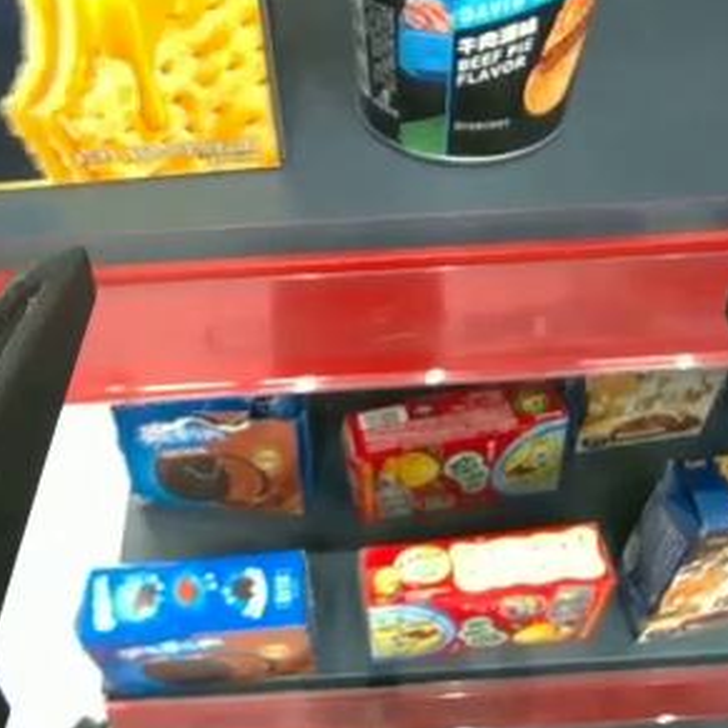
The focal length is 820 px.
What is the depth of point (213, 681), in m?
0.56
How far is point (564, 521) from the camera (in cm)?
63.7
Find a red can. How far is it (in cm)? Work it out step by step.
Location: (514, 586)
Edges: (368, 605), (614, 578)
Size in pixels = √((614 - 368)² + (605 - 578)²) = 247 px
True size ≈ 15.9 cm
Depth = focal length · true size / size in pixels = 820 · 15.9 / 247 = 52.8 cm
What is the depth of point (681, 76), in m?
0.29
